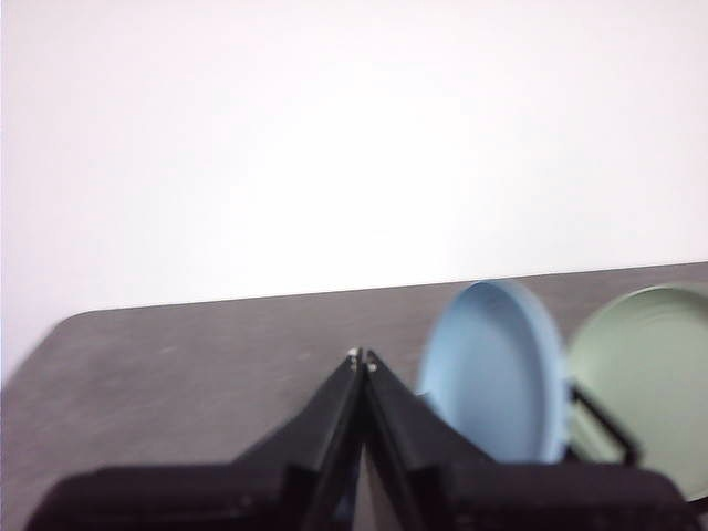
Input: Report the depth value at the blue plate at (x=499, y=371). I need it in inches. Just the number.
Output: 16.2
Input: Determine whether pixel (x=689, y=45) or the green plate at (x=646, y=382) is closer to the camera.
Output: green plate at (x=646, y=382)
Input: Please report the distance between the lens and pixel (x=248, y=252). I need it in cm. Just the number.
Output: 77.9
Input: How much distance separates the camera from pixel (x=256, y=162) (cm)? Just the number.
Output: 72.8
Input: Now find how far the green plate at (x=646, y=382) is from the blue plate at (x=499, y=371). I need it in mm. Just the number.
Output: 170
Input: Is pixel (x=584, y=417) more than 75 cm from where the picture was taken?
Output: no
